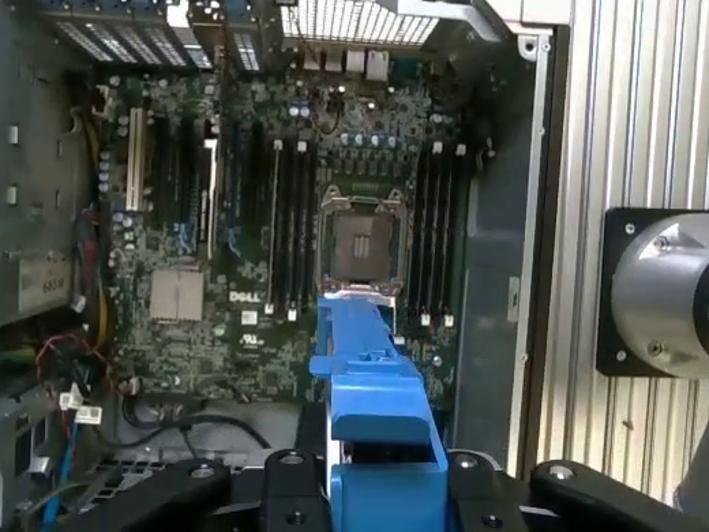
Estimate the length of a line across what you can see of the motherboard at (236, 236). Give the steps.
True size ≈ 30.9 cm
Edge pixels: (110, 237), (462, 235)
Apparent size = √((462 − 110)² + (237 − 235)²) = 352 px
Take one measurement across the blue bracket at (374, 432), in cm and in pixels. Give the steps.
True size ≈ 2.1 cm
Edge pixels: (332, 439), (434, 423)
Apparent size = √((434 − 332)² + (439 − 423)²) = 103 px
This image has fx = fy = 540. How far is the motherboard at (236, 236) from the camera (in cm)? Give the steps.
Depth = focal length × true size / apparent size = 540 × 30.9 / 352 = 47.4 cm
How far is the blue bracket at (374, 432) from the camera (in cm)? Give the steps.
Depth = focal length × true size / apparent size = 540 × 2.1 / 103 = 11.0 cm
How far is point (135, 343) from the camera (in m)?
0.477
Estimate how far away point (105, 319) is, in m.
0.412
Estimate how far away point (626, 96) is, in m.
0.506
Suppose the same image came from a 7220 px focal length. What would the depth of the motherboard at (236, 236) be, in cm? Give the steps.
Depth = focal length × true size / apparent size = 7220 × 30.9 / 352 = 633.8 cm
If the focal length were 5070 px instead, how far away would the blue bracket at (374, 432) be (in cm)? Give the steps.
Depth = focal length × true size / apparent size = 5070 × 2.1 / 103 = 103.4 cm
